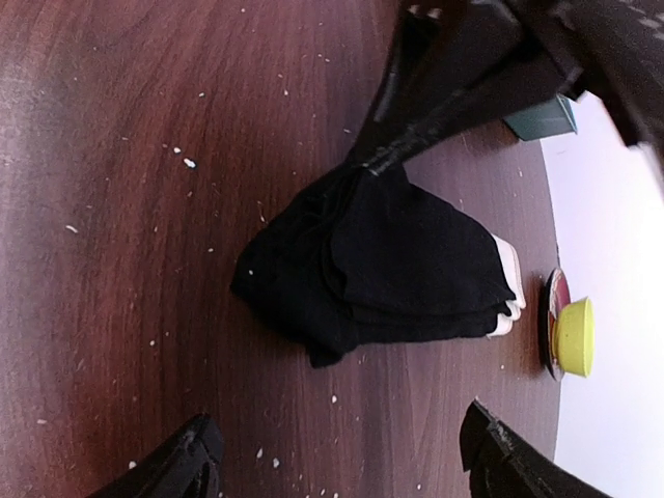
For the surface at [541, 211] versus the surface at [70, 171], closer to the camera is the surface at [70, 171].
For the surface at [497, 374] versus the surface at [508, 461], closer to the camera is the surface at [508, 461].
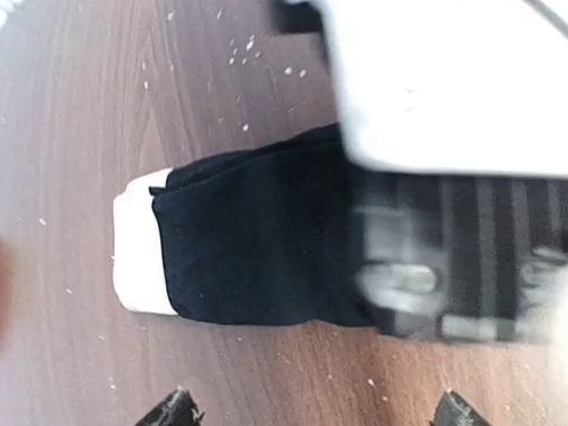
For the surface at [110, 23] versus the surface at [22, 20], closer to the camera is the surface at [110, 23].
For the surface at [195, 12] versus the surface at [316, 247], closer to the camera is the surface at [316, 247].
